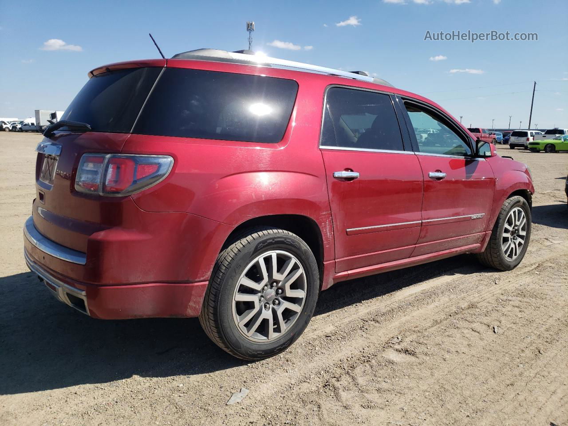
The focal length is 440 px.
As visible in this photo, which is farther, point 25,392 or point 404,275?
point 404,275

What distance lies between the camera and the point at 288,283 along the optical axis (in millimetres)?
2930

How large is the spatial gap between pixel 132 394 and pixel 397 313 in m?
2.16

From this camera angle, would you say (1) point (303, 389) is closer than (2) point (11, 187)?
Yes

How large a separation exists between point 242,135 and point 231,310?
109 cm

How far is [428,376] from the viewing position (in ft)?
9.00

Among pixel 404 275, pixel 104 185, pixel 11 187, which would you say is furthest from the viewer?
pixel 11 187

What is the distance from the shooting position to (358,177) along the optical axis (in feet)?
10.8

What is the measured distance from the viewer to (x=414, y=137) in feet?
13.0

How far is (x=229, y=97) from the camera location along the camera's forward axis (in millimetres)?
2783

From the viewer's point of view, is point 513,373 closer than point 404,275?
Yes

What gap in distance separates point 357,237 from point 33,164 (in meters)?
14.4

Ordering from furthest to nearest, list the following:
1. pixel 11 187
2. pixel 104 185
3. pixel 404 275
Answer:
pixel 11 187
pixel 404 275
pixel 104 185

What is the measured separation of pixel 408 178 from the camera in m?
3.68

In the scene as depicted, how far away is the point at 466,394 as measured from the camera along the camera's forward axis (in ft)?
8.43

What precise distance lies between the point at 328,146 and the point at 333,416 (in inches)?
70.0

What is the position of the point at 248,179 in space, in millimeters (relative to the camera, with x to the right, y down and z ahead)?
(-214, -201, 2688)

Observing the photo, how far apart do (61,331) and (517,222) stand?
4698 mm

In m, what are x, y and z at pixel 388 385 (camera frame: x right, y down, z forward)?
(0.62, 1.03, 2.64)

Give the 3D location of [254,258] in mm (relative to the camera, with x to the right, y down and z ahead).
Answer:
(-184, 286, 2752)

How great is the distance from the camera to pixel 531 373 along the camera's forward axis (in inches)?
110

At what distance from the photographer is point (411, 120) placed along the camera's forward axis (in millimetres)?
3984

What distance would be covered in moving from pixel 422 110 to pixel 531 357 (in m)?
2.32
